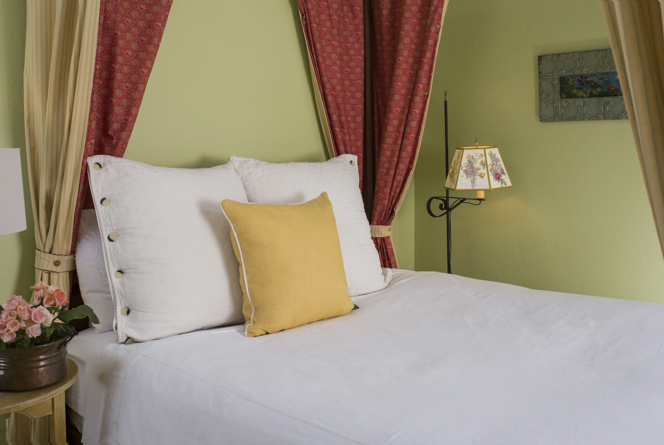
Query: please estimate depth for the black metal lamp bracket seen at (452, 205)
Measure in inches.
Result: 150.3 inches
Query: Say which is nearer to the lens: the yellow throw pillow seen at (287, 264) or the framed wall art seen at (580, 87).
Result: The yellow throw pillow
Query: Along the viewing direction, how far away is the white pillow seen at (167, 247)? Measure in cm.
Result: 248.3 centimetres
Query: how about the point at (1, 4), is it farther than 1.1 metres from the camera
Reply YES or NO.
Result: YES
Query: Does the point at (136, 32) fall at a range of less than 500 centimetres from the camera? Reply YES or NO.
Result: YES
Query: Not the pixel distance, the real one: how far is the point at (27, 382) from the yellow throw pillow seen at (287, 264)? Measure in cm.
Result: 91.7 centimetres
